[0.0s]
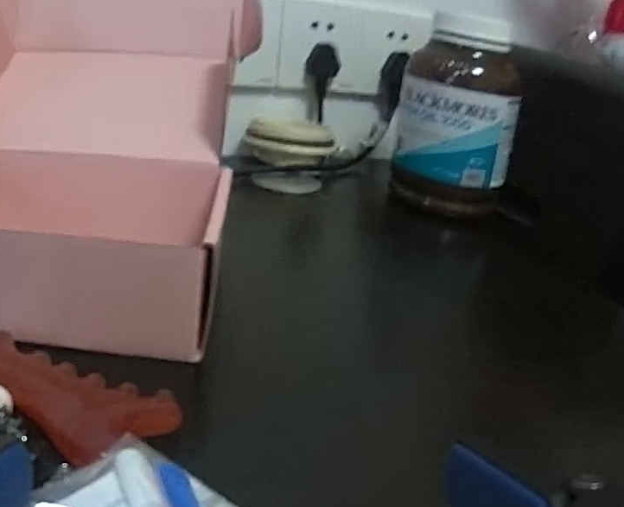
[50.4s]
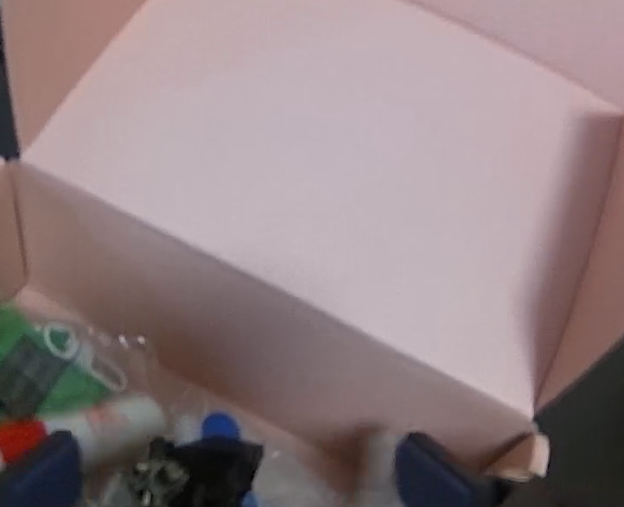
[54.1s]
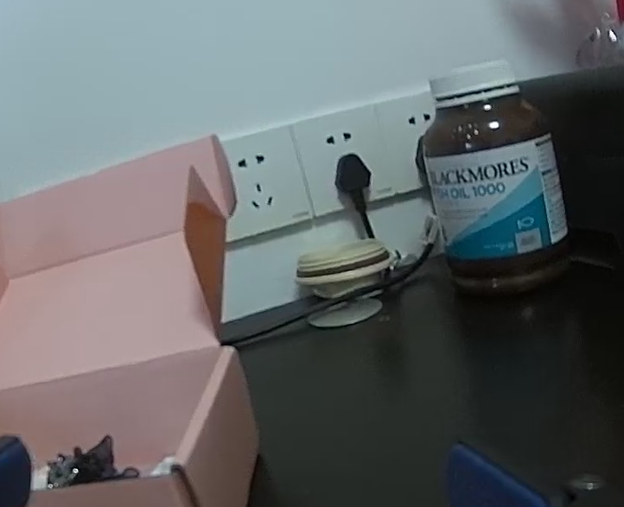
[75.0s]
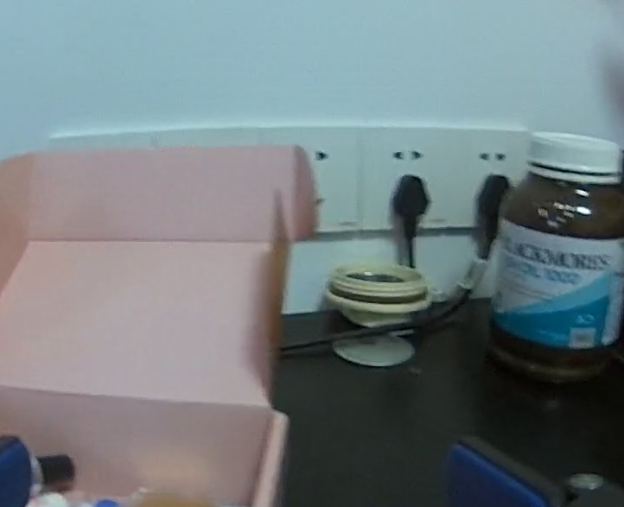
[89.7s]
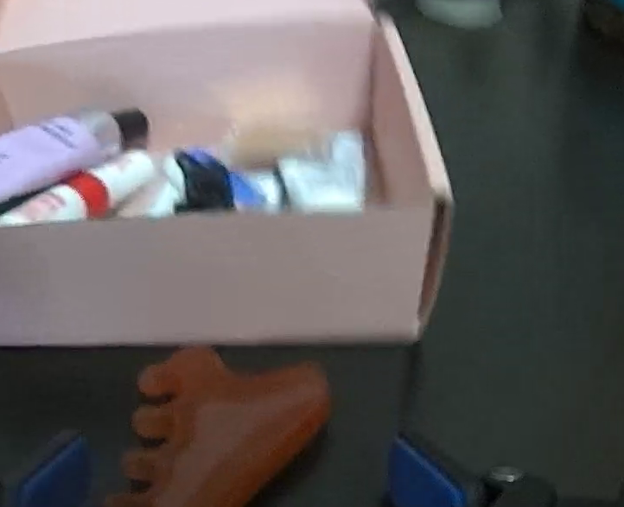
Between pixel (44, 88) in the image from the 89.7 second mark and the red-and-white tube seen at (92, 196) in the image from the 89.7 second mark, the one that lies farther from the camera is pixel (44, 88) in the image from the 89.7 second mark.
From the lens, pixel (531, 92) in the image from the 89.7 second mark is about 321 mm away.
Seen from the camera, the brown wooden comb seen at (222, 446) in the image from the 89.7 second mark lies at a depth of 143 mm.
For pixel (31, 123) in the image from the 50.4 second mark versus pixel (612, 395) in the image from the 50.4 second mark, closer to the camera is pixel (31, 123) in the image from the 50.4 second mark.
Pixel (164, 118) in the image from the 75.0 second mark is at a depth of 497 mm.
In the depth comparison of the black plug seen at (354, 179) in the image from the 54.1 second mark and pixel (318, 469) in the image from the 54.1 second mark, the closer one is pixel (318, 469) in the image from the 54.1 second mark.
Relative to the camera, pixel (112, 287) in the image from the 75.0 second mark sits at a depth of 335 mm.
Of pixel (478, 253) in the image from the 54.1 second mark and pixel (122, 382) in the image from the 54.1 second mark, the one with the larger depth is pixel (478, 253) in the image from the 54.1 second mark.
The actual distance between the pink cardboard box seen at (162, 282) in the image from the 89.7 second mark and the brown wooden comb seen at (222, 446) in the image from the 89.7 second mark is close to 56 mm.
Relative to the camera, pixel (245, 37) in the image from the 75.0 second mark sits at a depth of 496 mm.
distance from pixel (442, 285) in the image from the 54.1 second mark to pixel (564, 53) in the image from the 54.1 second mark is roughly 332 mm
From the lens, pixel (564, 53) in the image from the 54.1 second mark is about 650 mm away.
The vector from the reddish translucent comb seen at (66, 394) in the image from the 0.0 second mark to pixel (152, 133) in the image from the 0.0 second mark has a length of 193 mm.
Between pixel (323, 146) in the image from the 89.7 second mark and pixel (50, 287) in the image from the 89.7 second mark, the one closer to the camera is pixel (50, 287) in the image from the 89.7 second mark.
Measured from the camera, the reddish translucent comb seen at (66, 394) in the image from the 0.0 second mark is 222 mm away.
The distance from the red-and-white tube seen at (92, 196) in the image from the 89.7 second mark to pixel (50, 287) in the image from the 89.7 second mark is 49 mm.
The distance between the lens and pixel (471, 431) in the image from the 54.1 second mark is 287 mm.
